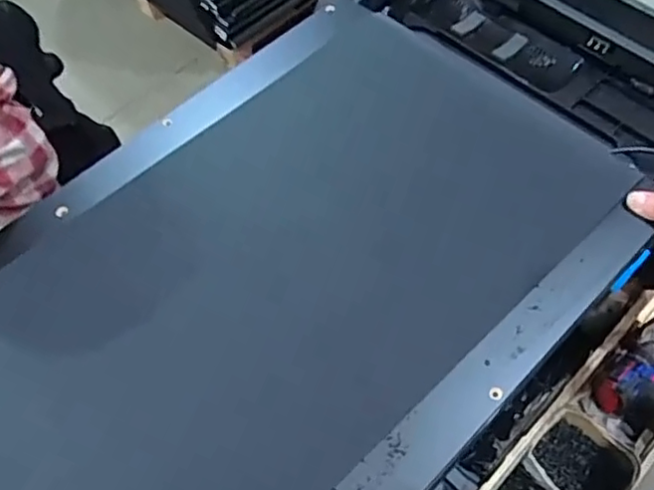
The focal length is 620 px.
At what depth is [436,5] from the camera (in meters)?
0.885

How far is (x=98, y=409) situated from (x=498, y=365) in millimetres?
466

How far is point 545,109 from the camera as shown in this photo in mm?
751

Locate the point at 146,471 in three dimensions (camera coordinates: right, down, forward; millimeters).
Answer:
(-207, 264, 719)

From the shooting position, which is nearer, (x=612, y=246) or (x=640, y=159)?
(x=612, y=246)

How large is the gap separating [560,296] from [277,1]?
168.6 cm

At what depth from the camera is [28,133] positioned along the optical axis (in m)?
0.742

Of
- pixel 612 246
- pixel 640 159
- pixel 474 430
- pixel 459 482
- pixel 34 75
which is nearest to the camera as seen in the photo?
pixel 474 430

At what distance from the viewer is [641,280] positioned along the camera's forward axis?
782mm

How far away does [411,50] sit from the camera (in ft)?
2.556

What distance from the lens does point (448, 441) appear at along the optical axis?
499mm

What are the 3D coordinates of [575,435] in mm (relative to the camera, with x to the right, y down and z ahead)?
(333, 255, 787)

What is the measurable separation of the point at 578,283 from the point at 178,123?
1.525 feet

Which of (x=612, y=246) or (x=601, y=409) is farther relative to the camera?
(x=601, y=409)

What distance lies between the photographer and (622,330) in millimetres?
822

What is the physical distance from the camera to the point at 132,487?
706 mm

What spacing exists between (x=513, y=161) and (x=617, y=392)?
351mm

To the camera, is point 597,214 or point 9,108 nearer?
point 9,108

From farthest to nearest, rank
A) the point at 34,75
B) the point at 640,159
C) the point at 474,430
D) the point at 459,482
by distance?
the point at 34,75
the point at 459,482
the point at 640,159
the point at 474,430

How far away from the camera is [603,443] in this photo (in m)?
0.768

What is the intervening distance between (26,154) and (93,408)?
29.4 cm

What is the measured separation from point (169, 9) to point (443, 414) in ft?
6.232

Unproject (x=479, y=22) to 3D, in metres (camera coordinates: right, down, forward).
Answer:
(0.206, -0.296, 0.846)
